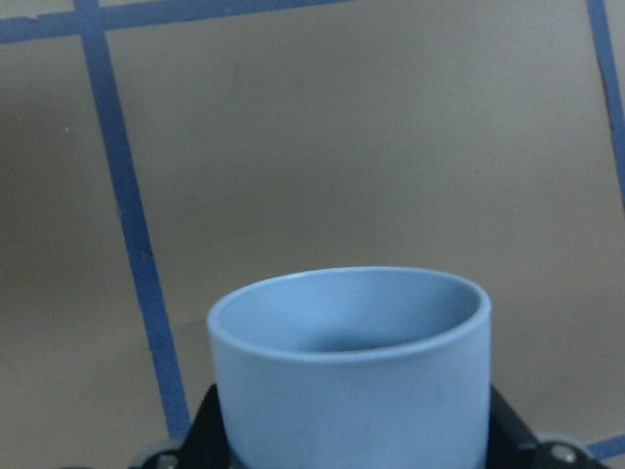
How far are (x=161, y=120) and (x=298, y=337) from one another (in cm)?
10.8

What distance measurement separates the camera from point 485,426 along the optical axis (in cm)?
12.8

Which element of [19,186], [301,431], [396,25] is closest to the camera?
[301,431]

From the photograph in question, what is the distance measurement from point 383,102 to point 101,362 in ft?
0.552

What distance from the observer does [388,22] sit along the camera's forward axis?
207 millimetres

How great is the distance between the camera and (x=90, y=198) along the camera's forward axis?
0.626 feet

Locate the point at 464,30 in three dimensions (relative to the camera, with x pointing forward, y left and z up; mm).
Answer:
(212, -71, 96)

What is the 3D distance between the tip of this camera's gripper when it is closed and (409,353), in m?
0.053

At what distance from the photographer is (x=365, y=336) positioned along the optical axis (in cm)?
17.4

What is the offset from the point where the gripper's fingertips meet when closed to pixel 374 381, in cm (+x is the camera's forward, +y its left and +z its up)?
(-5.9, -0.1, 2.5)

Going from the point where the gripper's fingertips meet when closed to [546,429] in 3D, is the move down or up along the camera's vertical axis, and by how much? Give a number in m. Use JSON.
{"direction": "down", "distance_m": 0.036}

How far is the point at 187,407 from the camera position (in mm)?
197

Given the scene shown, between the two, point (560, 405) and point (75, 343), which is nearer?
point (75, 343)

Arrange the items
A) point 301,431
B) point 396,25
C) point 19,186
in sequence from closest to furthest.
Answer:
point 301,431 < point 19,186 < point 396,25

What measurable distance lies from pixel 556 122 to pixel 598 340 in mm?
109

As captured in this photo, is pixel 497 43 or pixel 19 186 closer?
pixel 19 186

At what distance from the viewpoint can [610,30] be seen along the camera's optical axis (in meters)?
0.223

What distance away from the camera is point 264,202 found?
0.200 m

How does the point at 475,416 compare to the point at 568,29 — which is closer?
the point at 475,416

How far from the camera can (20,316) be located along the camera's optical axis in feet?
0.615

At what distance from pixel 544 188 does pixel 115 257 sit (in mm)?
200

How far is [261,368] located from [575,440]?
7.59 inches

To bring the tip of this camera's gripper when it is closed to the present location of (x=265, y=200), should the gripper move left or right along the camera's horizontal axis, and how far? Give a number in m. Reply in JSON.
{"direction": "left", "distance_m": 0.034}

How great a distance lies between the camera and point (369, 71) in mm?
206

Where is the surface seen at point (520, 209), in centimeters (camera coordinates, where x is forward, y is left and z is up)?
(21.7, -9.9, 1.3)

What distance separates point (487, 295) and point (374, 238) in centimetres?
5.8

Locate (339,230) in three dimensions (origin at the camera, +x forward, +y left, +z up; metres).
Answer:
(0.205, -0.012, 0.003)
